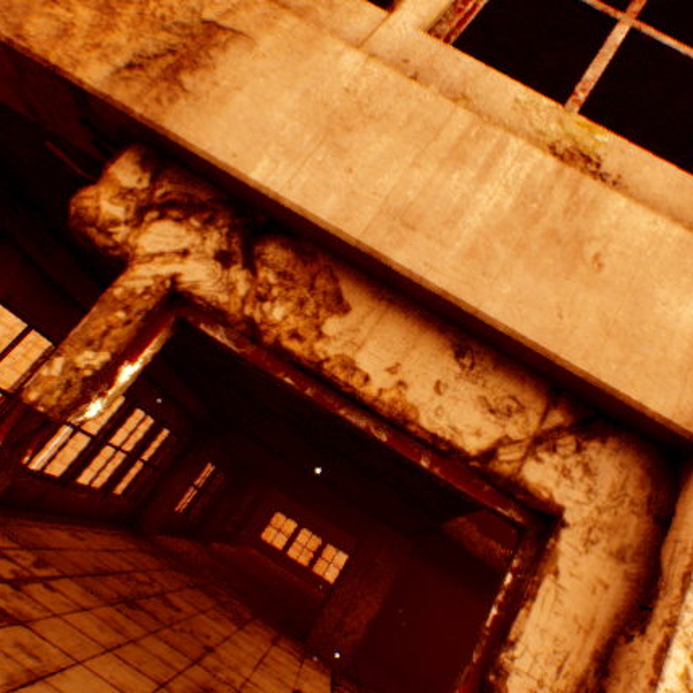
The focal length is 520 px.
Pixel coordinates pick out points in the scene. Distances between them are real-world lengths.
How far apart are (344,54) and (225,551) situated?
54.9 ft

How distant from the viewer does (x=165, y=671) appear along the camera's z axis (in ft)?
16.1

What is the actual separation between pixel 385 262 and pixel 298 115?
1.97 ft

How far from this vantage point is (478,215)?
1.61m

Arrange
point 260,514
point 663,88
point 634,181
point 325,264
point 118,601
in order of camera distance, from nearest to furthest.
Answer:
point 325,264
point 634,181
point 663,88
point 118,601
point 260,514

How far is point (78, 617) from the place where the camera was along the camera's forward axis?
16.3 feet

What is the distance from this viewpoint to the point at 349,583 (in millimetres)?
10226

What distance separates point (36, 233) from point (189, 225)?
3.95 m

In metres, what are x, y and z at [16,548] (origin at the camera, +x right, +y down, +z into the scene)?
(-3.41, 2.14, 5.83)

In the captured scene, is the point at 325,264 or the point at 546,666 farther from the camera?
the point at 325,264

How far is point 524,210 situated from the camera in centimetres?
163

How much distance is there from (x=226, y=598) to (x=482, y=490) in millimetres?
9540

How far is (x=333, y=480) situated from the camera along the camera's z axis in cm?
928

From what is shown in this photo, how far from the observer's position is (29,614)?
4469 mm

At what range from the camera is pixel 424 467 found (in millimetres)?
1518

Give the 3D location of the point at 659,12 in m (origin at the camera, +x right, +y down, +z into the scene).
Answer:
(2.16, -2.29, 3.38)

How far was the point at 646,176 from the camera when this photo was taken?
1848 mm

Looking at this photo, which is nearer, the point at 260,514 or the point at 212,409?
the point at 212,409

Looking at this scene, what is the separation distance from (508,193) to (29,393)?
5.02 feet

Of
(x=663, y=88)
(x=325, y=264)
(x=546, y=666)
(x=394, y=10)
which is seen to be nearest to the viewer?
(x=546, y=666)

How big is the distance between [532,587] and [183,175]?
1673mm

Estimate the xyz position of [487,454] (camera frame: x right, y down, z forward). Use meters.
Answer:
(0.42, 0.32, 1.47)

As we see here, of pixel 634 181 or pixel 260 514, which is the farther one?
pixel 260 514
